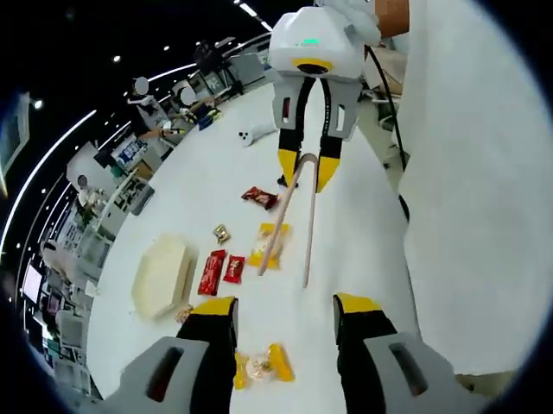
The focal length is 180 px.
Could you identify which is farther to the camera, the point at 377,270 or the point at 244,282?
the point at 244,282

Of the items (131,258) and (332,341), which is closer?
(332,341)

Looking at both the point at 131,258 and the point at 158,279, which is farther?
the point at 131,258

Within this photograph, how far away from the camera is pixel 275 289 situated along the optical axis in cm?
22.6

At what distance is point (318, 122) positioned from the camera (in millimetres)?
472

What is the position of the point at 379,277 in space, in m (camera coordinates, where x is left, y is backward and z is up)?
(-0.114, -0.181, -0.075)

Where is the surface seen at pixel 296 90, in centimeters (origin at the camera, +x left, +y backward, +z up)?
(-1.5, -14.6, 11.7)

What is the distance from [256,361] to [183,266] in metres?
0.216

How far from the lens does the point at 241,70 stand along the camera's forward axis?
4237 millimetres

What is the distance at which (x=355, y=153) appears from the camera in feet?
1.066

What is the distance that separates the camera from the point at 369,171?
0.285m

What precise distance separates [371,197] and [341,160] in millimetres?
111

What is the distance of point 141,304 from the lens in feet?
0.902

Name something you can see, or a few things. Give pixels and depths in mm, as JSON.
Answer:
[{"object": "pale hexagonal container", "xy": [162, 276], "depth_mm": 324}, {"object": "white table", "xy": [207, 180], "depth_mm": 514}]

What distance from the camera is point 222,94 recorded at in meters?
1.590

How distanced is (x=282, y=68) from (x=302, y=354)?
0.918 ft

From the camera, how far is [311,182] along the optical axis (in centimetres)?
32.4

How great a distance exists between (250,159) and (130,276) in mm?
521
